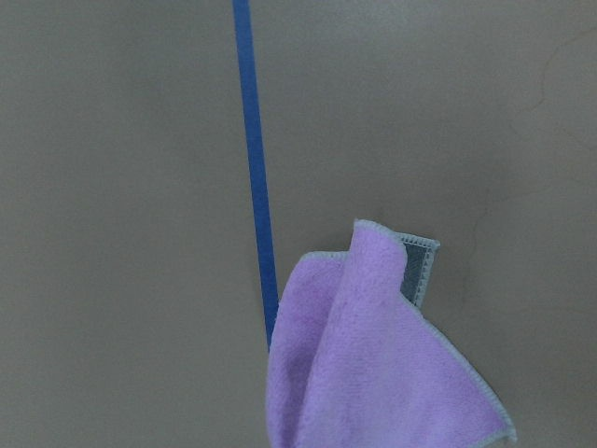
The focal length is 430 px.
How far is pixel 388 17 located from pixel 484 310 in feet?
0.602

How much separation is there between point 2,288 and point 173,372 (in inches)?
4.96

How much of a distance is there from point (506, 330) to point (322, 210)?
0.434ft

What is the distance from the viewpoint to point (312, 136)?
261 millimetres

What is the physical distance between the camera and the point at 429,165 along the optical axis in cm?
25.7

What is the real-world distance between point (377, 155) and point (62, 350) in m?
0.239

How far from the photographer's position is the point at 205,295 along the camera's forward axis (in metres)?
0.272

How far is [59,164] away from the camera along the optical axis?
274mm

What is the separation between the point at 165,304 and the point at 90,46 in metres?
0.168

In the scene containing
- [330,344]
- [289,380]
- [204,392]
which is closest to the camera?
[330,344]

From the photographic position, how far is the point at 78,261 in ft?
0.911

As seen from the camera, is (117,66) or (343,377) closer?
(343,377)

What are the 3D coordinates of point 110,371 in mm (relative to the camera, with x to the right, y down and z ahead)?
(-123, 97, 281)

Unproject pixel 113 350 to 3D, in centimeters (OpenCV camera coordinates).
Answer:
(-12.1, 8.3, 28.0)

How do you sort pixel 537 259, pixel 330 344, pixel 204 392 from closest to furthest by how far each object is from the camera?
pixel 330 344 → pixel 537 259 → pixel 204 392

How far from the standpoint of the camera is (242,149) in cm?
26.5

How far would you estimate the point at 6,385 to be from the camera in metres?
0.287

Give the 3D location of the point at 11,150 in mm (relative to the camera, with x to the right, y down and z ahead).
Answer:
(-185, -46, 276)

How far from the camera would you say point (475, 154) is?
255 millimetres

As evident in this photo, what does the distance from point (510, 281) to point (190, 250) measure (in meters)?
0.196

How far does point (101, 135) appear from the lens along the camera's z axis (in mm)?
271

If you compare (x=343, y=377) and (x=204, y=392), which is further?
(x=204, y=392)
